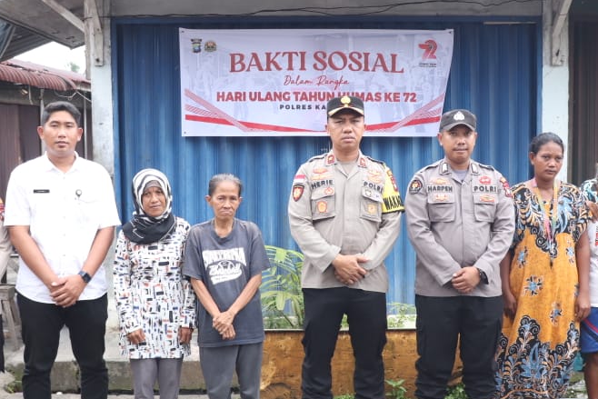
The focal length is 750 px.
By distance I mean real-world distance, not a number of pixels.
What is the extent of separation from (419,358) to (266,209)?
2.19 m

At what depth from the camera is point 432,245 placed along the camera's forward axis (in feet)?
13.9

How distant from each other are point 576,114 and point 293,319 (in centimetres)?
314

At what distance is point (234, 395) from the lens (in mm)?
5491

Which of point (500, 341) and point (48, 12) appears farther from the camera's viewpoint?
point (48, 12)

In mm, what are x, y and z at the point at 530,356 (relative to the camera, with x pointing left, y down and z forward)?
(-1387, 944, 4489)

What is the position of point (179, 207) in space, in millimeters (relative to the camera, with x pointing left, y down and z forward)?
(978, 70, 6173)

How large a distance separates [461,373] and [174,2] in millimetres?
3591

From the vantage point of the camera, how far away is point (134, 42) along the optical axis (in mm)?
6084

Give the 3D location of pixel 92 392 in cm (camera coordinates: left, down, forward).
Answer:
(119, 111, 430)

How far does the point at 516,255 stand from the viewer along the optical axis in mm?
4515

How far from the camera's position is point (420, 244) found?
4.29m

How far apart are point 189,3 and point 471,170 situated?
9.45 feet

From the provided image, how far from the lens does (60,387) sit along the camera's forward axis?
5646mm

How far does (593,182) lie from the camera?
474 cm

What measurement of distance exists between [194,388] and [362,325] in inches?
71.4

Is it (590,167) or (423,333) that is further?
(590,167)

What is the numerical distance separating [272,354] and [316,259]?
1.17 metres

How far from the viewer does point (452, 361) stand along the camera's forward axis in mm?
4329

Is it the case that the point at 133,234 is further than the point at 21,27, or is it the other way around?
the point at 21,27

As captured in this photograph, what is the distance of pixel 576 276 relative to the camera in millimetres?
4498
